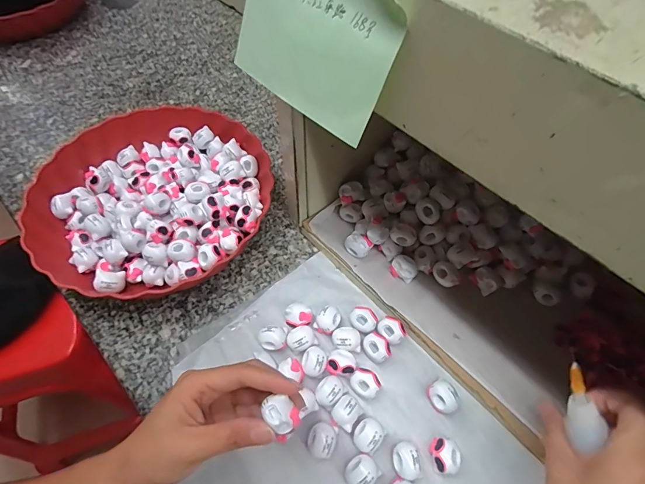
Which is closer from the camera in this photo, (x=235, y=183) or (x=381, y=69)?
(x=381, y=69)

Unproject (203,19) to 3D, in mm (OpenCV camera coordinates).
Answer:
(-210, -392, 670)

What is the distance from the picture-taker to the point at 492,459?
30.5 cm

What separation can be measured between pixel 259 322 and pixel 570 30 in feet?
1.037

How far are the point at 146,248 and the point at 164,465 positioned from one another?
20.2 centimetres

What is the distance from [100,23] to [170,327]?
613 millimetres

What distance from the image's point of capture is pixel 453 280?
1.160ft

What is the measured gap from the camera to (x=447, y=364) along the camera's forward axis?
334 millimetres

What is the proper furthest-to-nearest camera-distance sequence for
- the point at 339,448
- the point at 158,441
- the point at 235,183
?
the point at 235,183 → the point at 339,448 → the point at 158,441

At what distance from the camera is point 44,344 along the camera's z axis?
0.631m

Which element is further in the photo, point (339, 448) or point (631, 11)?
point (339, 448)

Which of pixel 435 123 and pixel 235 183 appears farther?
pixel 235 183

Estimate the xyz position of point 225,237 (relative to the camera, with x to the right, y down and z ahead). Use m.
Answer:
(-0.096, -0.004, 0.375)

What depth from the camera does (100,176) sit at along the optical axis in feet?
1.393

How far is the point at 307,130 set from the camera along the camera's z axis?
0.989 feet

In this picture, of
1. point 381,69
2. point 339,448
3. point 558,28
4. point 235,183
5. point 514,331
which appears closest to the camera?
point 558,28

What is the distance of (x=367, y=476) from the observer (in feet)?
0.926

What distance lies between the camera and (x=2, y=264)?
2.072ft

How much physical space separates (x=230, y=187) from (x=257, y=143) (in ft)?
0.228

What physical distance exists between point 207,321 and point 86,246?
0.153 meters

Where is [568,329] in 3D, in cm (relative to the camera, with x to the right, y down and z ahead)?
(22.2, 7.9, 34.3)

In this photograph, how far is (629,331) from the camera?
0.339 m

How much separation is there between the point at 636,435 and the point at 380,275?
212mm
